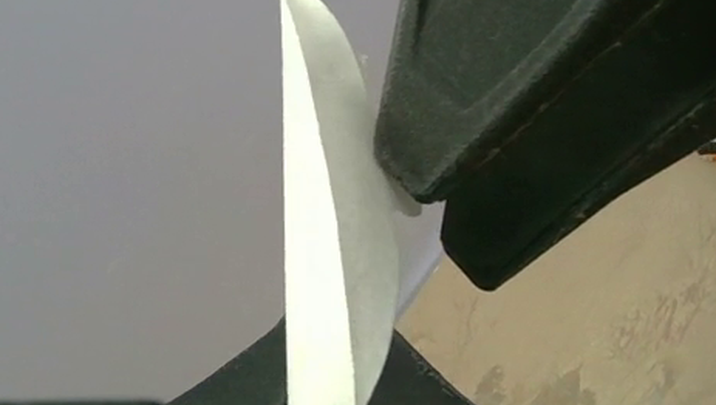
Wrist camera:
[request] I need to know if point column 336, row 251 is closer than 4 cm to the camera. Reply YES or NO.
[reply] NO
[request] I need to know if point column 40, row 98 is closer than 110 cm to the camera. Reply YES or NO.
[reply] YES
[request] I need to know if point column 6, row 107 is closer than 80 cm to the camera. Reply YES or NO.
[reply] YES
[request] I need to know if point column 82, row 280 is closer than 150 cm to the camera. Reply YES or NO.
[reply] YES
[request] I need to know if point column 593, row 187 is closer than 20 cm to the camera. Reply YES or NO.
[reply] YES
[request] I need to know if point column 361, row 232 is closer than 4 cm to the camera. Reply YES or NO.
[reply] NO
[request] I'd like the distance from the camera to point column 95, row 203.
[reply] Approx. 64.8 cm
